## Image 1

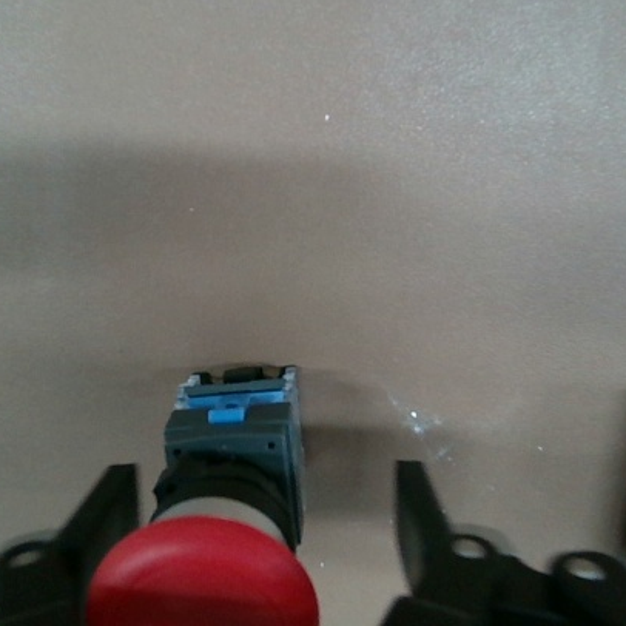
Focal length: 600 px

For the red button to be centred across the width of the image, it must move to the right.
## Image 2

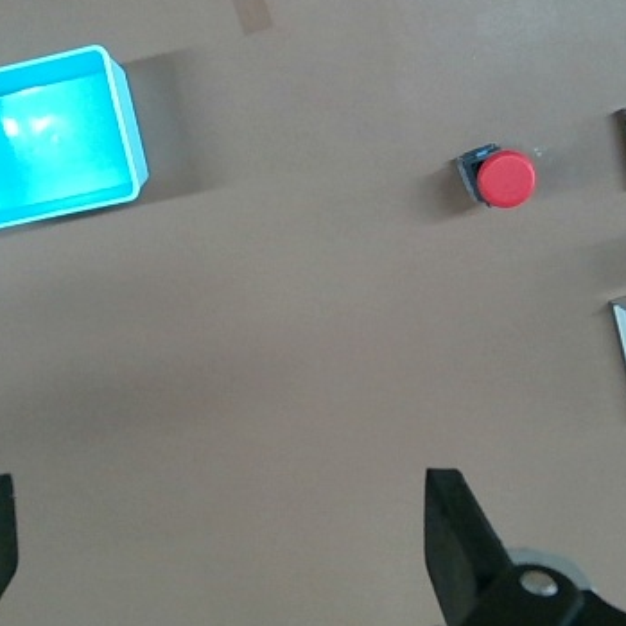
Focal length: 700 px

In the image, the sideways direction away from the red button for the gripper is left.
